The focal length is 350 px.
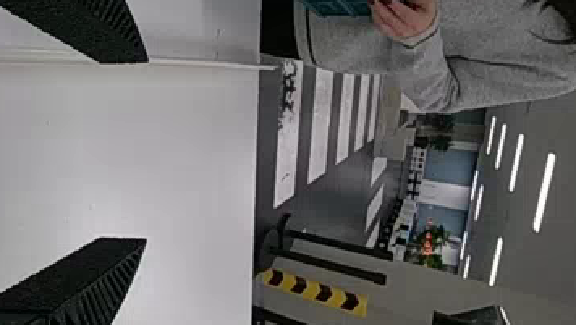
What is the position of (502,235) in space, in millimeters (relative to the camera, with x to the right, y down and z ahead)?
(4694, 1595, 7960)

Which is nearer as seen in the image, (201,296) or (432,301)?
(201,296)

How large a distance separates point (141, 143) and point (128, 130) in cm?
2.7

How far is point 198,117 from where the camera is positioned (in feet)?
1.73

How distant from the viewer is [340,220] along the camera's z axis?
4.94m

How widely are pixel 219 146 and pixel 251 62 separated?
0.548 ft

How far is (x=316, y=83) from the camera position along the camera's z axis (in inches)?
126.40

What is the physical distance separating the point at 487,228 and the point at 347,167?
679.4cm

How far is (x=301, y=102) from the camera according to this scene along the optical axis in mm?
2952

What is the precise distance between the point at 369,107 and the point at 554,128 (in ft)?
9.44

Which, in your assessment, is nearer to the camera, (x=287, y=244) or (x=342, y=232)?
(x=287, y=244)

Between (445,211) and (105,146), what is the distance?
51.393 feet

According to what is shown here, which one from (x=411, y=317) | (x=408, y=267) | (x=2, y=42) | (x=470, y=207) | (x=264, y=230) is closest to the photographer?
(x=2, y=42)

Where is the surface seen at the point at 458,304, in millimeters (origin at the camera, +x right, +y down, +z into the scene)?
(1198, 1003, 2556)

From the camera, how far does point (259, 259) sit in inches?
102.35

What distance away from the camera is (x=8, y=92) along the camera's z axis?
0.29 m

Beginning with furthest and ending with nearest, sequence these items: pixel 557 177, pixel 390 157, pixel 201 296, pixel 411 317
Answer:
pixel 390 157 → pixel 557 177 → pixel 411 317 → pixel 201 296

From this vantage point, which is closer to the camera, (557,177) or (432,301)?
(432,301)

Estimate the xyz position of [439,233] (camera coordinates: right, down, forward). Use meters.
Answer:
(4.425, 2.087, 10.592)

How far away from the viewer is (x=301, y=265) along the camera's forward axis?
2829 millimetres

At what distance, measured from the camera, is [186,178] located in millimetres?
524

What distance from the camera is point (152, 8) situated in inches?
16.64

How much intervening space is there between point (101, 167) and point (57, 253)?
9.8cm
